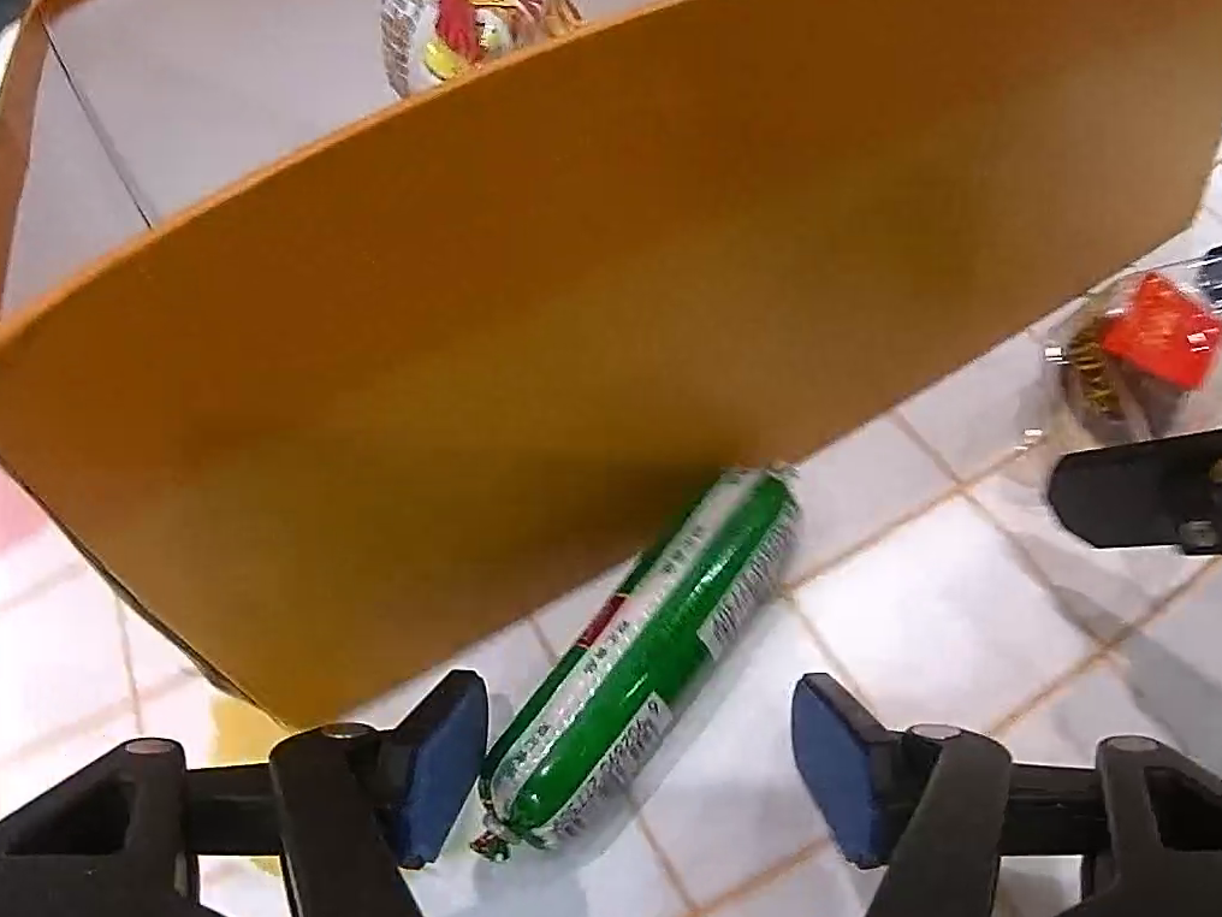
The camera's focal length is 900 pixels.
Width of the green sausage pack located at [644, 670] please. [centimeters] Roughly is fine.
Just about 2 cm.
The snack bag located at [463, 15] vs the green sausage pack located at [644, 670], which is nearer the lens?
The green sausage pack sits closer.
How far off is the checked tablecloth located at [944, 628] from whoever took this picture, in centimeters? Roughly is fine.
Close to 17 cm.
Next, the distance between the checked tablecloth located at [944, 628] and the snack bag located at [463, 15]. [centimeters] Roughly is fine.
Close to 17 cm.
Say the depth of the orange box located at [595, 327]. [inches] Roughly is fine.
It's about 5 in away.
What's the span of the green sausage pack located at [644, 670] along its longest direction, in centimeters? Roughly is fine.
Around 9 cm long.
